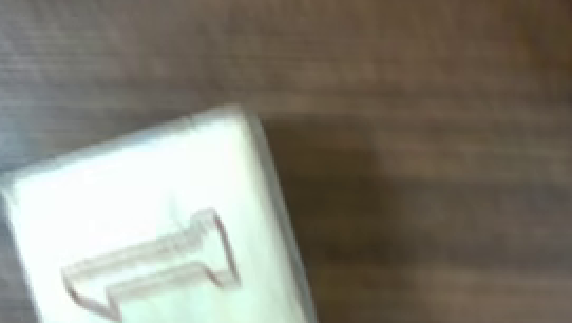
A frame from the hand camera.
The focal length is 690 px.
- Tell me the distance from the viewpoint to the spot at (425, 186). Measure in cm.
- 10.4 cm
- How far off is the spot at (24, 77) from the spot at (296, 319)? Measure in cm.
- 6.0 cm
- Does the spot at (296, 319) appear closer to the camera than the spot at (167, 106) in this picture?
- yes
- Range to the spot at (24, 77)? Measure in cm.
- 10.4 cm
